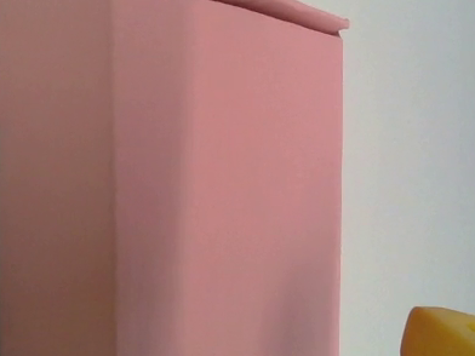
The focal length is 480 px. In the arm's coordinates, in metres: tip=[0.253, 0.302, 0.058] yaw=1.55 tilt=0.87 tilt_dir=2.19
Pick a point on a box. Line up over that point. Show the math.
Box: pixel (166, 220)
Where the gripper would land: (166, 324)
Gap right in the picture: about 0.000 m
Gap up in the picture: about 0.021 m
Picture right, in the arm's axes = (cos(yaw), sin(yaw)) = (cos(1.55), sin(1.55)) = (0.021, 1.000)
Picture up, in the arm's axes = (-sin(yaw), cos(yaw)) = (-1.000, 0.021)
Move = gap right * picture right + gap up * picture up = 0.000 * (0.021, 1.000) + 0.021 * (-1.000, 0.021) = (-0.021, 0.000) m
Target = tip + move = (0.253, 0.302) + (-0.021, 0.000) = (0.232, 0.302) m
Distance to move = sqrt((-0.021)^2 + 0.000^2) = 0.021 m
Lined up already (within 0.02 m)? 0.021 >= 0.02, so no
